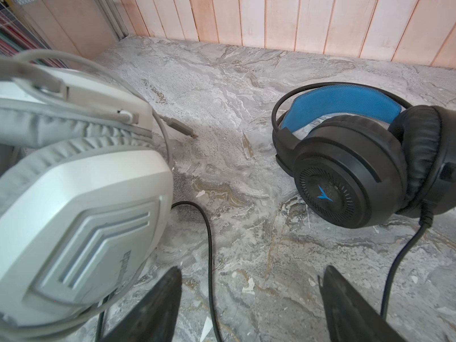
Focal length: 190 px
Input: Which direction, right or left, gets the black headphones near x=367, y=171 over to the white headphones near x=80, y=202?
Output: left
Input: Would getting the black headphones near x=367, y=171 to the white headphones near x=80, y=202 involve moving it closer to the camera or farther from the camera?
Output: closer
